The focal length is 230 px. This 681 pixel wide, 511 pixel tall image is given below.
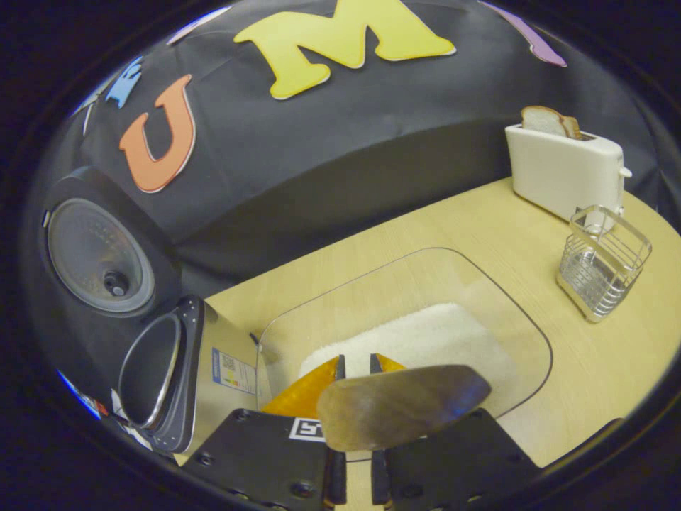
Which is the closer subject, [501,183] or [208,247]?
[501,183]

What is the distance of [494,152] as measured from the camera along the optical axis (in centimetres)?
35.5

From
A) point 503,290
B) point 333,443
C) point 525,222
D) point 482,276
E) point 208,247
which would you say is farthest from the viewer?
point 208,247

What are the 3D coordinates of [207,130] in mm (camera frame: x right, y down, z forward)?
(-272, -295, 352)

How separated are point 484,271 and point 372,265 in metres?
0.191

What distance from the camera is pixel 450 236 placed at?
0.376m

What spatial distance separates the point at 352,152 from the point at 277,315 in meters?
0.364

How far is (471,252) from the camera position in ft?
1.068

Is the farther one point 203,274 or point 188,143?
point 203,274

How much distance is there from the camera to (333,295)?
15.37 inches

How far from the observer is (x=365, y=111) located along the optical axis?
33.0 centimetres

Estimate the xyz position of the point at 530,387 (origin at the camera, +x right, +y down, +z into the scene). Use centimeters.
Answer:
(18.4, 13.9, 13.1)

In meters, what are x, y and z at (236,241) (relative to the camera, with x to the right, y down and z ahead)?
(-0.256, -0.044, 0.537)

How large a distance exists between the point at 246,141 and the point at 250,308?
1.286 feet

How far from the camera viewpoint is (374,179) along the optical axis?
0.429m

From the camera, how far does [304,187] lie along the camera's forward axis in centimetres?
43.7

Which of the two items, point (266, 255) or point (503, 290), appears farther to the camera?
point (266, 255)

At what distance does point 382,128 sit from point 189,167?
40.7 centimetres

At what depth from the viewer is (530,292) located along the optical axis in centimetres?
22.2

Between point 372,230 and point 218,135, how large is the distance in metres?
0.405

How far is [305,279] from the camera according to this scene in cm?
46.5

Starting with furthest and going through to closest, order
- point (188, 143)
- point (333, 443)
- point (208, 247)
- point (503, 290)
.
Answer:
point (208, 247), point (188, 143), point (503, 290), point (333, 443)

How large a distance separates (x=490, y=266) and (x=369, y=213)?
0.283 meters
